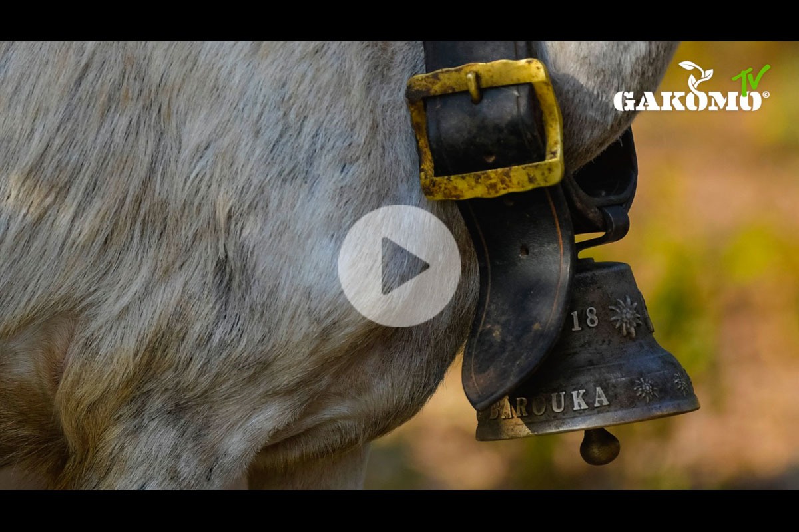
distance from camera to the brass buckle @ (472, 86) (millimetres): 839
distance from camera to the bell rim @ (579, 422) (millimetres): 880
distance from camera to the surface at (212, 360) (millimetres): 865
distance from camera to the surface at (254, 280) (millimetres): 861
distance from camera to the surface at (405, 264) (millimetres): 877
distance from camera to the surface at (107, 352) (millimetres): 873
